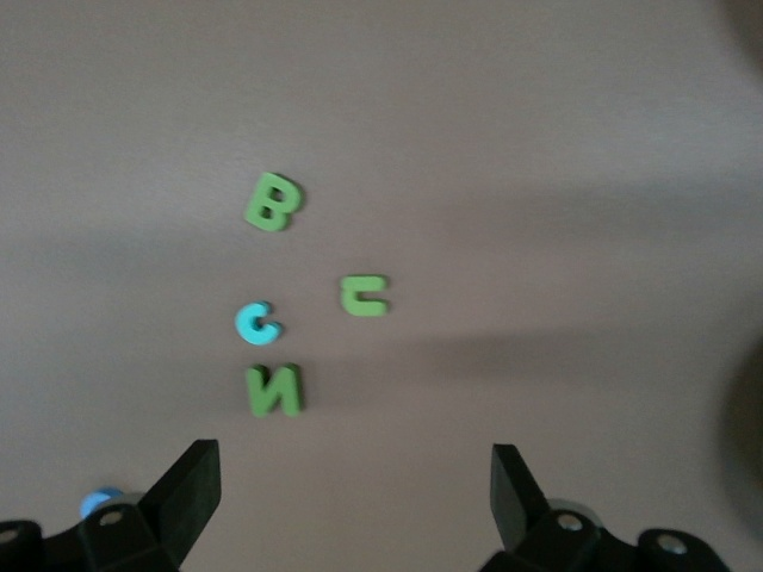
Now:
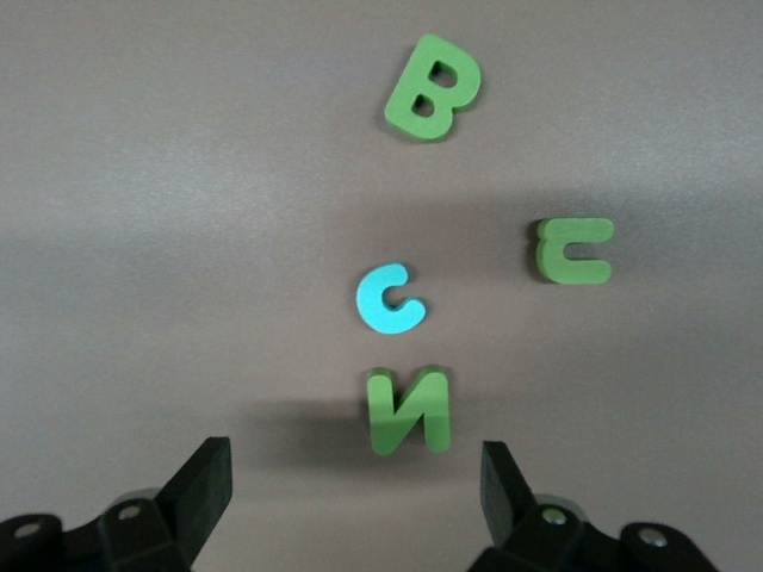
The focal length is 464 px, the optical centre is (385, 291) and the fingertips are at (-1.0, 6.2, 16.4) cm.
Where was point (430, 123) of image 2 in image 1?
[271, 222]
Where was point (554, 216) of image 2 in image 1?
[350, 274]
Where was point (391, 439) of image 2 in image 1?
[263, 407]
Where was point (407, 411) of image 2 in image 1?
[271, 391]
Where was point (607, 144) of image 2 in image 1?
[376, 233]
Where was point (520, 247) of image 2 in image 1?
[333, 293]
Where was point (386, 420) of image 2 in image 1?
[259, 396]
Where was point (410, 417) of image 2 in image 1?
[274, 395]
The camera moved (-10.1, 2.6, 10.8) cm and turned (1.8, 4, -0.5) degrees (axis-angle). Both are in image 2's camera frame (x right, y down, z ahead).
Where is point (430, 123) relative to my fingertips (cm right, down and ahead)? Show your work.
Same point in image 1: (271, 222)
Lens distortion: small
Without the rotation = (271, 222) rotated by (-1.8, -4, 0.5) degrees = (237, 234)
Disparity in x = 237 - 430 = -193 px
Pixels from centre = 237 - 385 = -148 px
Depth = (focal length · move right - pixels from centre · move ahead) / disparity = (464 · (-10.1) - (-148) · 10.8) / (-193) = (-4686.4 - (-1598.4)) / (-193) = -3088 / (-193) = 16.0 cm
Right of the camera = (x - centre x) · depth / focal length = (430 - 385) · 16.0 / 464 = 1.6 cm
Down from the camera = (y - centre y) · depth / focal length = (123 - 291) · 16.0 / 464 = -5.8 cm
From the fingertips = (right, down, depth) - fingertips = (1.6, -5.8, 16.0) - (-1.0, 6.2, 16.4) = (2.6, -12.0, -0.4) cm
Between the fingers? no
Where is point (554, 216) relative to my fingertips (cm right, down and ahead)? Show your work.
Same point in image 1: (350, 274)
Lens distortion: small
Without the rotation = (350, 274) rotated by (-1.8, -4, 0.5) degrees = (317, 288)
Disparity in x = 317 - 554 = -237 px
Pixels from centre = 317 - 385 = -68 px
Depth = (focal length · move right - pixels from centre · move ahead) / disparity = (464 · (-10.1) - (-68) · 10.8) / (-237) = (-4686.4 - (-734.4)) / (-237) = -3952 / (-237) = 16.7 cm
Right of the camera = (x - centre x) · depth / focal length = (554 - 385) · 16.7 / 464 = 6.1 cm
Down from the camera = (y - centre y) · depth / focal length = (216 - 291) · 16.7 / 464 = -2.7 cm
From the fingertips = (right, down, depth) - fingertips = (6.1, -2.7, 16.7) - (-1.0, 6.2, 16.4) = (7.1, -8.9, 0.3) cm
Between the fingers? no
